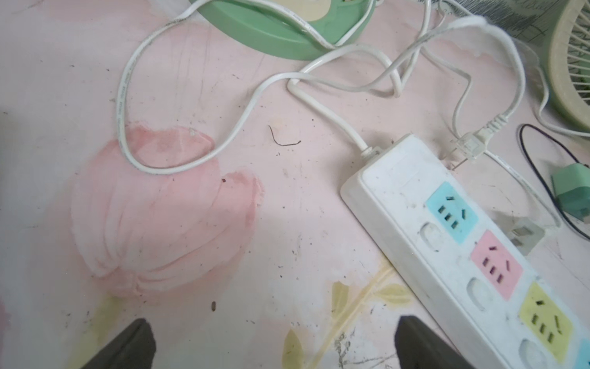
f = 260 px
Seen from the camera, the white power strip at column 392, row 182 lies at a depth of 19.1 cm.
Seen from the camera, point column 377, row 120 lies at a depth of 24.7 cm.
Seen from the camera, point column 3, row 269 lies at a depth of 11.5 cm.
